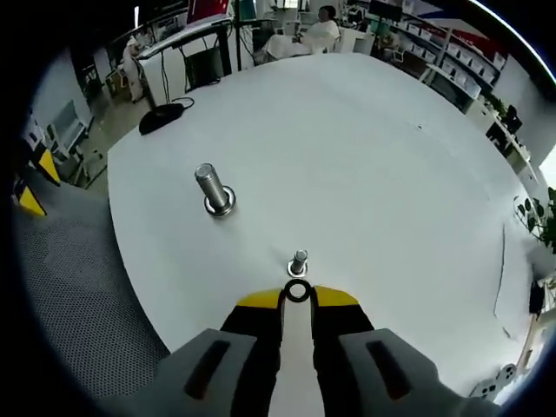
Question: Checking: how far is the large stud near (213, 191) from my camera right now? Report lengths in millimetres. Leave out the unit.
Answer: 162

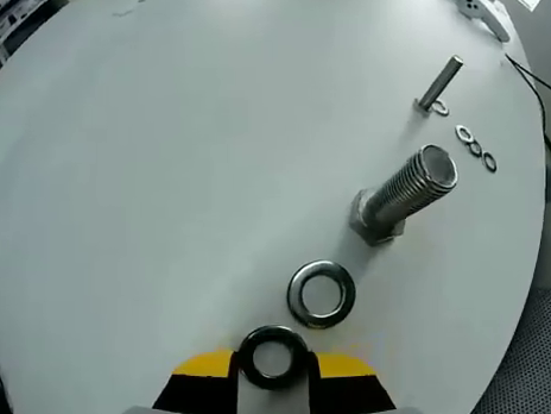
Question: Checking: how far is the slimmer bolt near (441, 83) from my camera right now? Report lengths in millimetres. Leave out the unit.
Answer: 133

